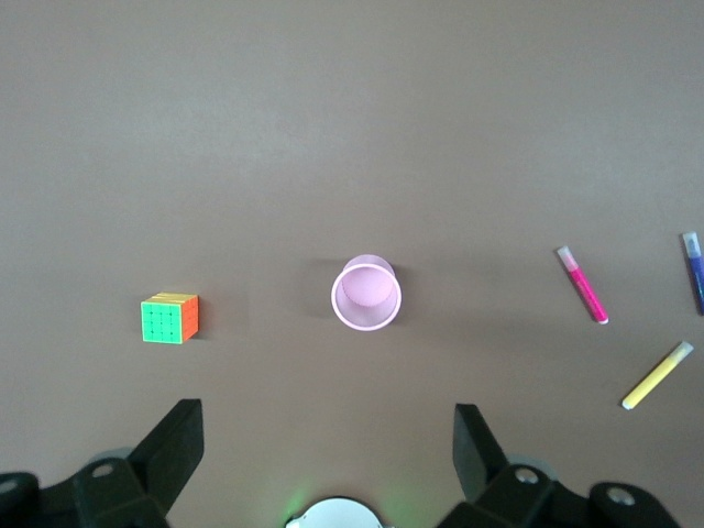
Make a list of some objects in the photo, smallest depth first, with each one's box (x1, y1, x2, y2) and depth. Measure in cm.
- puzzle cube: [141, 293, 198, 344], 61.5 cm
- pink marker: [557, 246, 609, 324], 61.5 cm
- yellow marker: [622, 341, 694, 410], 62.5 cm
- purple cup: [331, 254, 402, 331], 63.7 cm

